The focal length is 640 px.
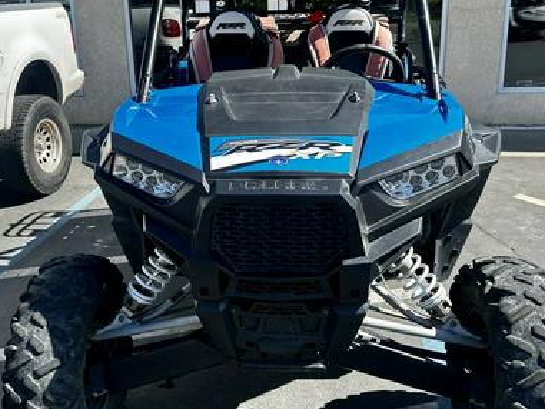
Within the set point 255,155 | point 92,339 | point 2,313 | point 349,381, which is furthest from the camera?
point 2,313

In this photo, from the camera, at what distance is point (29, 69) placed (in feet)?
20.7

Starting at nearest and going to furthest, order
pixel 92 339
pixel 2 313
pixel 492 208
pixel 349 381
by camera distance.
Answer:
pixel 92 339 < pixel 349 381 < pixel 2 313 < pixel 492 208

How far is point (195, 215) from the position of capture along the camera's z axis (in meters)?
2.16

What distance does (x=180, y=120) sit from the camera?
101 inches

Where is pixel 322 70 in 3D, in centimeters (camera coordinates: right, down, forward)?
(22, -60, 290)

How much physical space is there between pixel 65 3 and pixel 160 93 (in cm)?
703

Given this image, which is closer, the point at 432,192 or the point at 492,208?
the point at 432,192

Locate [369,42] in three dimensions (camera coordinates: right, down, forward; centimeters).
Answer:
(56, -94, 374)

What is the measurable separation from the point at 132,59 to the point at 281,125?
7.48 m

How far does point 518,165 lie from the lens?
24.3ft

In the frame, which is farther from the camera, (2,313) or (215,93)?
(2,313)

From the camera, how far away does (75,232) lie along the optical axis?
5437mm

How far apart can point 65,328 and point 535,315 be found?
5.86 ft

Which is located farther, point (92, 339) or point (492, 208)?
point (492, 208)

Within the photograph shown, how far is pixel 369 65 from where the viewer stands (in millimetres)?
3566

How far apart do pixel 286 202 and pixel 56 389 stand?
117 centimetres

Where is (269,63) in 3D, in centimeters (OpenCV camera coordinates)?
(-2, -81, 367)

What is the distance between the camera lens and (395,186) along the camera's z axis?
7.40 ft

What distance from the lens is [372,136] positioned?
2348 mm

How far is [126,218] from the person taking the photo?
255 centimetres

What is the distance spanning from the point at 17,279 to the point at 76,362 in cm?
241

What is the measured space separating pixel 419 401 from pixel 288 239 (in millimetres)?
1596
